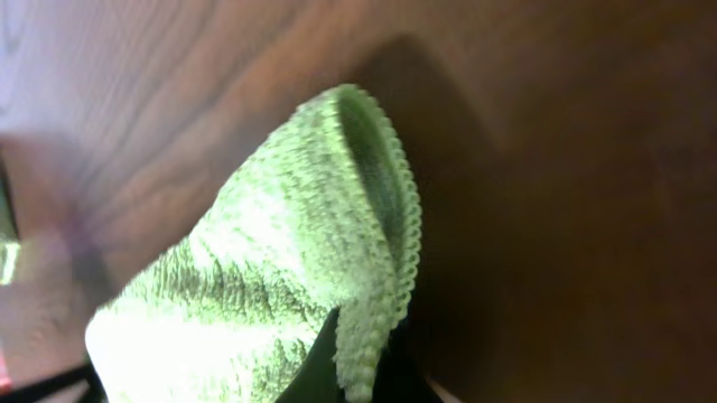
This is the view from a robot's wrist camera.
### Please report the distance between the lens and the point at (247,222). Answer in metres. A rough figure will do.
0.11 meters

### I'm trying to figure out how much farther back the point at (86,59) is than the point at (542,326). Any idea (metres)? A rough figure will do.
0.13 meters

### Please tell me the depth of the point at (374,233) as seen from the camera. Answer in metres. A rough figure will do.
0.08 meters

### how far is the point at (247,222) from the point at (603,90) in real life
Answer in metres. A rough figure will do.
0.10 meters

### Say the depth of the point at (603,90). Answer in metres. A rough figure will do.
0.06 meters

### How far away does the point at (569,101) sit from the point where this was shot (metres)? A rough figure will do.
0.06 meters

